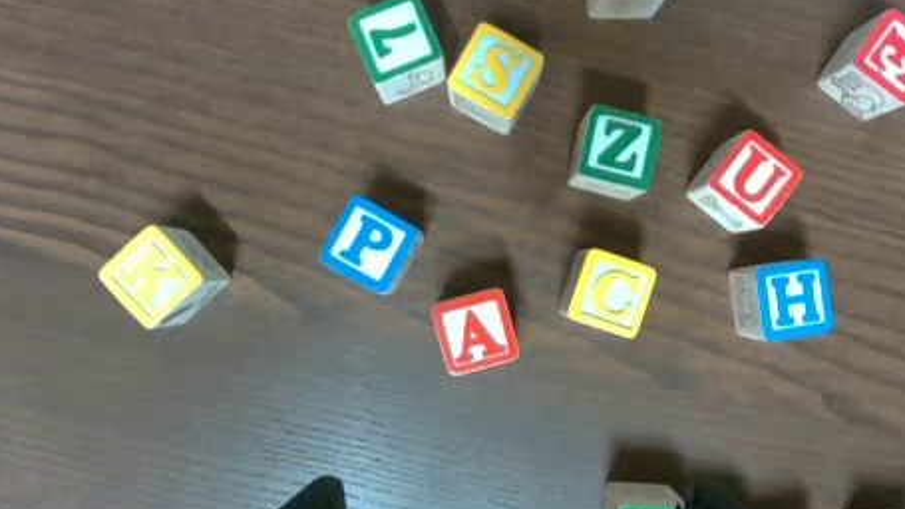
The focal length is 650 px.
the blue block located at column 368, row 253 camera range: 25.5 centimetres
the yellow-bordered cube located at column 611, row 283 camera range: 26.1 centimetres
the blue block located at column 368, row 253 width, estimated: 3.1 centimetres
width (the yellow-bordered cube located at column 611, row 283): 3.3 centimetres
